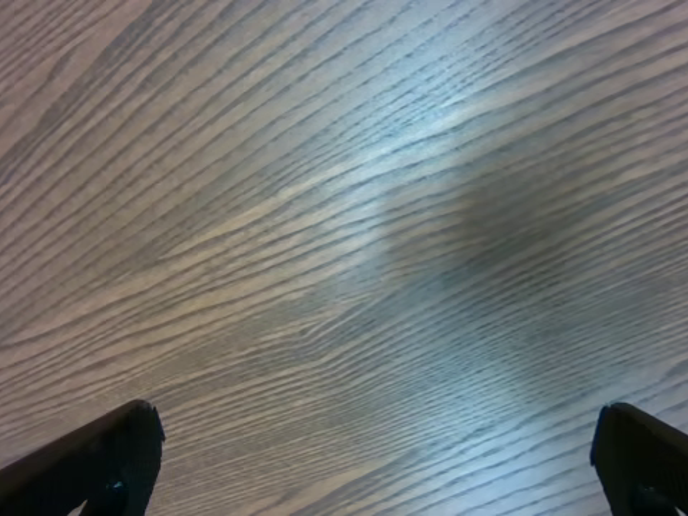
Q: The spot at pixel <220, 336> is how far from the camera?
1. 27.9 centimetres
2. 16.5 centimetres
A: 1. 27.9 centimetres
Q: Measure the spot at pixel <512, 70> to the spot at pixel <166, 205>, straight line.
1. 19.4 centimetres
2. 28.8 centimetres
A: 1. 19.4 centimetres
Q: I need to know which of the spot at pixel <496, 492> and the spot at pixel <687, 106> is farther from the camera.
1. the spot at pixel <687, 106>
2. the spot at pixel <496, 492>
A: 2. the spot at pixel <496, 492>
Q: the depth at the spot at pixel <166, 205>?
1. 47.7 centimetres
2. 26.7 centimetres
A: 2. 26.7 centimetres
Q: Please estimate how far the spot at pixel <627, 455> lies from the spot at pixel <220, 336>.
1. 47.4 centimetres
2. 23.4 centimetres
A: 2. 23.4 centimetres
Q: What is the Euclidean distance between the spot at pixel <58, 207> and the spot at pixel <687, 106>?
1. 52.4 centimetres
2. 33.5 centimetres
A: 2. 33.5 centimetres
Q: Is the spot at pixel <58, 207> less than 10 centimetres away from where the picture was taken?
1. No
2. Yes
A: 1. No
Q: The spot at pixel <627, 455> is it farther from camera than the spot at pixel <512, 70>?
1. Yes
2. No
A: 2. No
